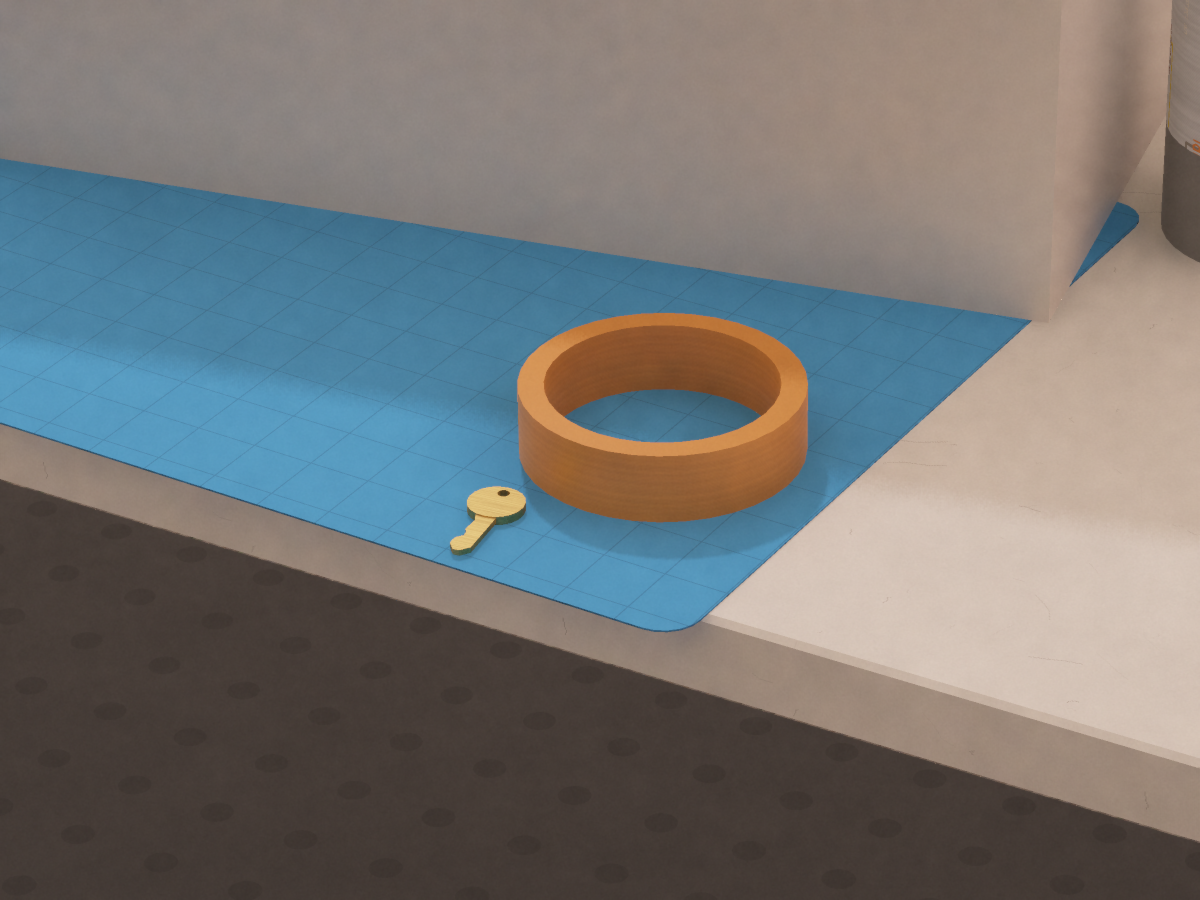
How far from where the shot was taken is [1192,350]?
1.62 metres

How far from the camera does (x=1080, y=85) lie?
5.341 feet

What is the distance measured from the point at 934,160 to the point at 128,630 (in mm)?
1081

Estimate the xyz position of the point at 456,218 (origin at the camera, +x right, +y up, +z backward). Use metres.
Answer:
(-0.050, 0.081, -1.700)

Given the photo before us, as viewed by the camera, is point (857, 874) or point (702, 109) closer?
point (702, 109)

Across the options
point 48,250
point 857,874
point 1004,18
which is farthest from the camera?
point 857,874

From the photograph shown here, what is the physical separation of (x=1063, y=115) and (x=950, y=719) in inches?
9.89

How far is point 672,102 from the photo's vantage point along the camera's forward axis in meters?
1.65

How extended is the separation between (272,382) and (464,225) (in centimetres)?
12.2

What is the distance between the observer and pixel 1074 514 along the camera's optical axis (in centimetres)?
153.4

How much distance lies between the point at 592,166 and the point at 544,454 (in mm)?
164

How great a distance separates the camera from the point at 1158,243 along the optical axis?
1.69 meters

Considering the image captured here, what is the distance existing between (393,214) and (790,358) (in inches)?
7.80

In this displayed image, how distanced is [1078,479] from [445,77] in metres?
0.28

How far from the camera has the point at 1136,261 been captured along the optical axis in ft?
5.51

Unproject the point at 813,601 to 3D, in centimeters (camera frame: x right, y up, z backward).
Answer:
(6.5, -4.6, -149.2)

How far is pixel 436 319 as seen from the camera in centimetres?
164.7

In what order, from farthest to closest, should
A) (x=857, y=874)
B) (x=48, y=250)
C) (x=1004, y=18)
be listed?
(x=857, y=874)
(x=48, y=250)
(x=1004, y=18)

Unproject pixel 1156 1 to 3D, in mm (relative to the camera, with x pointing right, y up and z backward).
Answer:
(197, 158, -1725)

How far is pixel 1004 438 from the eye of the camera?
157.6 cm

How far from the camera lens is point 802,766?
8.218ft

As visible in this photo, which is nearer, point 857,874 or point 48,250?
point 48,250
